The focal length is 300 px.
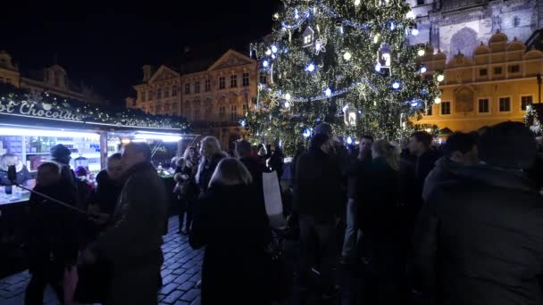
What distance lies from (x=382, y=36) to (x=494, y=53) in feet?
76.4

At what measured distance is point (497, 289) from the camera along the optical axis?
160cm

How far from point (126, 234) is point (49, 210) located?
190 centimetres

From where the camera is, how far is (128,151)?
274 centimetres

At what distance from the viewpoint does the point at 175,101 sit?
42.1 metres

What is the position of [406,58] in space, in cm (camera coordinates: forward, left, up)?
(1583, -703, 490)

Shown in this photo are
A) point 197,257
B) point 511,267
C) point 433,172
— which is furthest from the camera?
point 197,257

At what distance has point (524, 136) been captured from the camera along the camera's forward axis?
1.65 metres

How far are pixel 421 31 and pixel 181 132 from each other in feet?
146

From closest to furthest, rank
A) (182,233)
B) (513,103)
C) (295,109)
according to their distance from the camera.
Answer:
(182,233)
(295,109)
(513,103)

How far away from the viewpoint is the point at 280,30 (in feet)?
49.8

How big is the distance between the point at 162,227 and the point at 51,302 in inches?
109

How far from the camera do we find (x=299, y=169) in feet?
13.7

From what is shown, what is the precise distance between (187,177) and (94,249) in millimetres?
4634

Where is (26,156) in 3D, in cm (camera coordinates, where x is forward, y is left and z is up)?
(705, 567, -9)

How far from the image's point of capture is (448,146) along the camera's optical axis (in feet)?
12.2

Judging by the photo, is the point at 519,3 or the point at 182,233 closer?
the point at 182,233

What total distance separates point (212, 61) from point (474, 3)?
3616cm

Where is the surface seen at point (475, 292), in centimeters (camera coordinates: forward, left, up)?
(166, -111, -77)

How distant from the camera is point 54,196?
12.0 feet

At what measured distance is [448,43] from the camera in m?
40.7

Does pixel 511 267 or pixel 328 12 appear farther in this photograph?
pixel 328 12

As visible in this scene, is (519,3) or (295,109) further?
(519,3)
